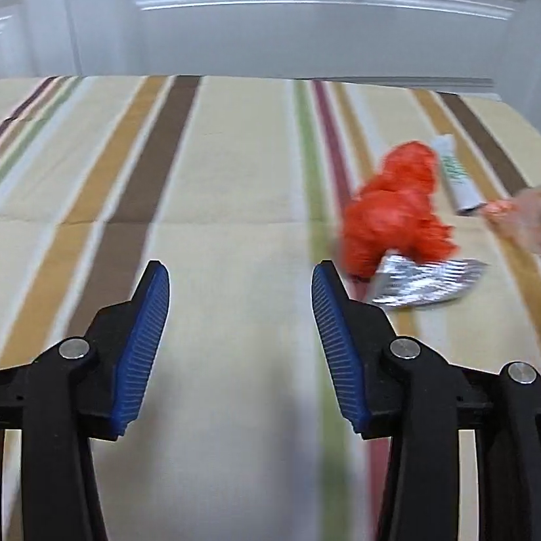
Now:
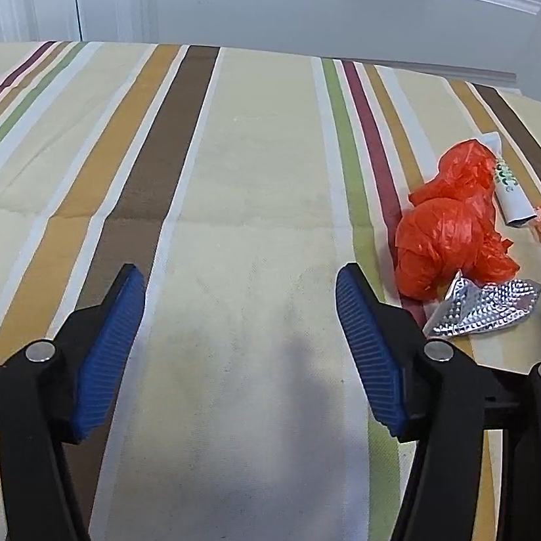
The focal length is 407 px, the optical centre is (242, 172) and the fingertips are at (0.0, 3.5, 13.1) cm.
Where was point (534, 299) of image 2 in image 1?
[477, 275]
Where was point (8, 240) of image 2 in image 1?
[22, 246]
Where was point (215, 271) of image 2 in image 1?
[191, 260]
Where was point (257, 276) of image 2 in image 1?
[225, 266]
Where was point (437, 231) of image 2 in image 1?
[371, 216]
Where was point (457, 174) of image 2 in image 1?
[397, 170]
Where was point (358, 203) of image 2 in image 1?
[315, 201]
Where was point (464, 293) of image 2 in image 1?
[400, 268]
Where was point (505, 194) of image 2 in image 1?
[456, 187]
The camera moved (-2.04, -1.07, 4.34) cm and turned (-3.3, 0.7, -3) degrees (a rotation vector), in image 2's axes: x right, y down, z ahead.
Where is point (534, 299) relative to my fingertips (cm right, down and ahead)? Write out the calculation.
In image 1: (477, 275)
Lens distortion: too large to triangulate
Depth ≈ 15.8 cm
Right of the camera ≈ 14.7 cm
Down from the camera ≈ 6.4 cm
From the fingertips = (right, down, depth) − fingertips = (14.7, 6.4, 15.8) − (0.0, 3.5, 13.1) = (14.7, 2.9, 2.7) cm
If I closed now, would that point be between the fingertips? no
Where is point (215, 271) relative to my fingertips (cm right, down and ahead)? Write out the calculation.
In image 1: (191, 260)
Lens distortion: small
Corrected for the turn = (191, 260) rotated by (3.3, -0.7, 3) degrees = (183, 233)
Shift in y = 233 − 271 = -38 px
Pixels from centre = 233 − 172 = 61 px
Depth = (focal length × move down − pixels from centre × move ahead) / shift = (407 × (-1.07) − 61 × 4.34) / (-38) = (-435.49 − 264.74) / (-38) = -700.23 / (-38) = 18.4 cm
Right of the camera = (x − centre x) × depth / focal length = (215 − 242) × 18.4 / 407 = -1.2 cm
Down from the camera = (y − centre y) × depth / focal length = (271 − 172) × 18.4 / 407 = 4.5 cm
From the fingertips = (right, down, depth) − fingertips = (-1.2, 4.5, 18.4) − (0.0, 3.5, 13.1) = (-1.2, 1.0, 5.3) cm
If I closed now, would that point be between the fingertips? no
